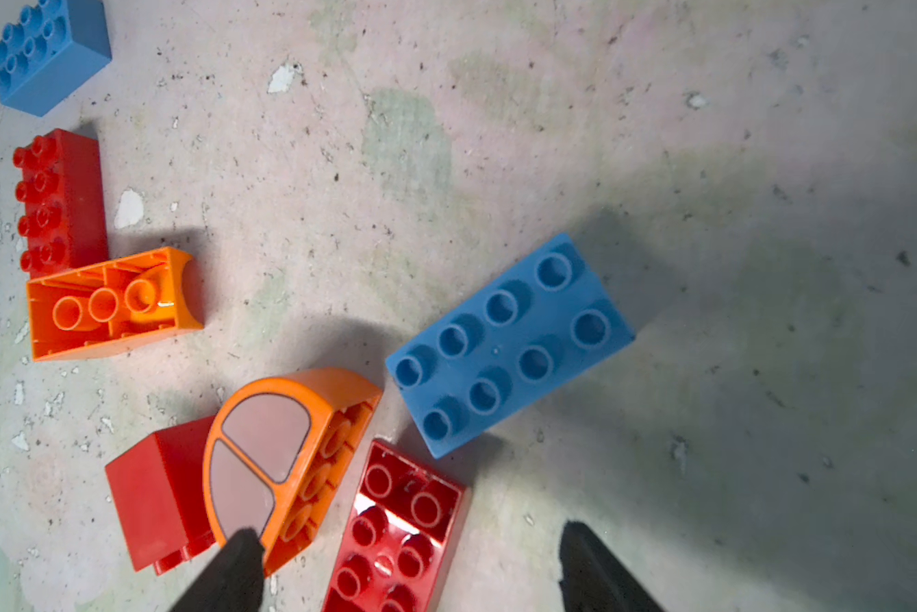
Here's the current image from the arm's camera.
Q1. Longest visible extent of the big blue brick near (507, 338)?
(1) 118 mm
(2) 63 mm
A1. (2)

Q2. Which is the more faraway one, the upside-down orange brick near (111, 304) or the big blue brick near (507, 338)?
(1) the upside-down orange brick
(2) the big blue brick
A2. (1)

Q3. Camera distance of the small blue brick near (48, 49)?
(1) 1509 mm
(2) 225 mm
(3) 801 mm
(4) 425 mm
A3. (2)

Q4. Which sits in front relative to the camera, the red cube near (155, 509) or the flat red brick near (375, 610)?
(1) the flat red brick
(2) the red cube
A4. (1)

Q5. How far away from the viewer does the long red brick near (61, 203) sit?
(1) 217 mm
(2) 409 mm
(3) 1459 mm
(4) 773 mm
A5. (1)

